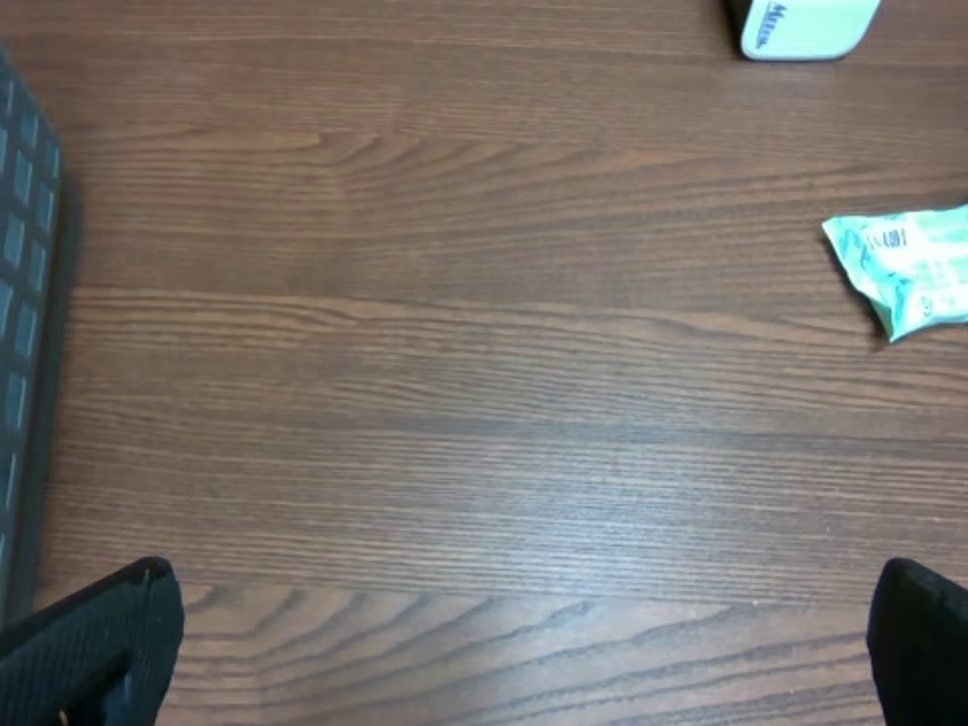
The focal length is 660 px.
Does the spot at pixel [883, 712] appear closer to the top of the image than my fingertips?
No.
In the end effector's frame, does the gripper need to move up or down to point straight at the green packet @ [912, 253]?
The gripper should go down.
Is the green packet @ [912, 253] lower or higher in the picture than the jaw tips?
The green packet @ [912, 253] is higher in the picture.
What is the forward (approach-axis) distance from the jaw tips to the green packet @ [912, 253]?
Approx. 31.6 cm.
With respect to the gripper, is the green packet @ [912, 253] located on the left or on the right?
Hmm, right.
